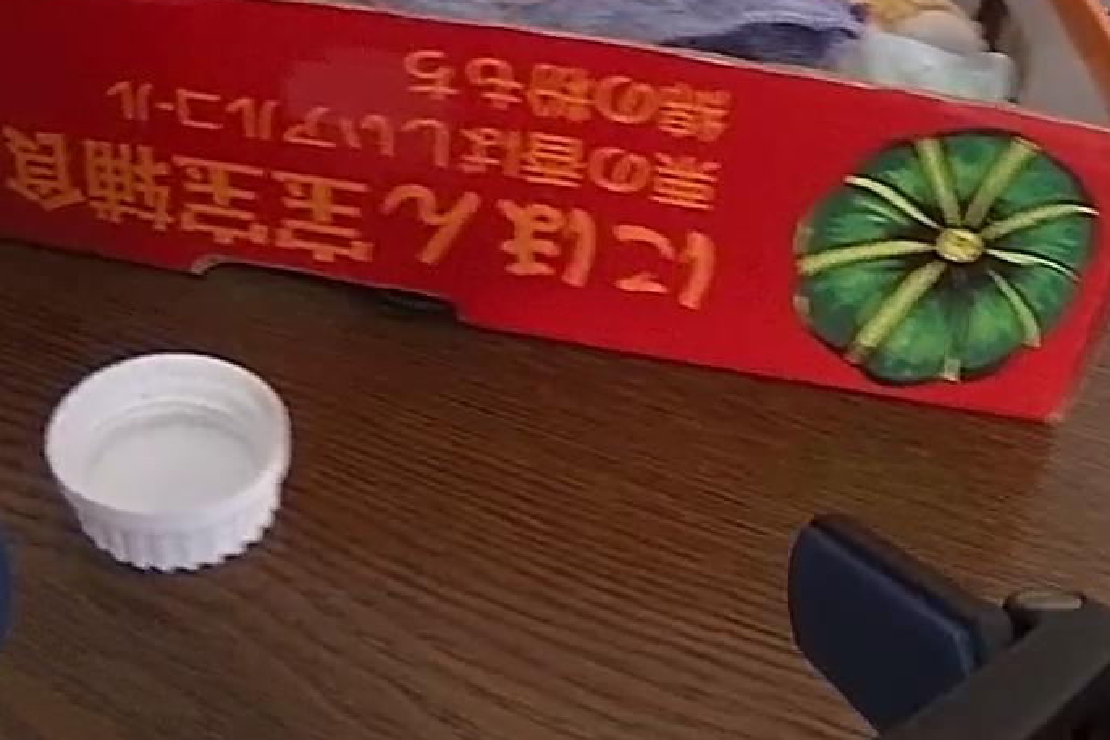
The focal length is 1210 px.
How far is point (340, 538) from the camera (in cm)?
20.6
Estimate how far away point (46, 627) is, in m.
0.186
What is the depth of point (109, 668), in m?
0.179
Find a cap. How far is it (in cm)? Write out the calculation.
Pixel: (172, 448)
Edge pixels: (47, 461), (288, 461)
Size in pixels = 288 - 47 = 241 px
Real size ≈ 4.1 cm
Distance from the camera = focal length * real size / size in pixels = 1210 * 4.1 / 241 = 20.6 cm
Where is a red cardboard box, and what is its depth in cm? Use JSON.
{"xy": [782, 222], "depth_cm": 22.2}
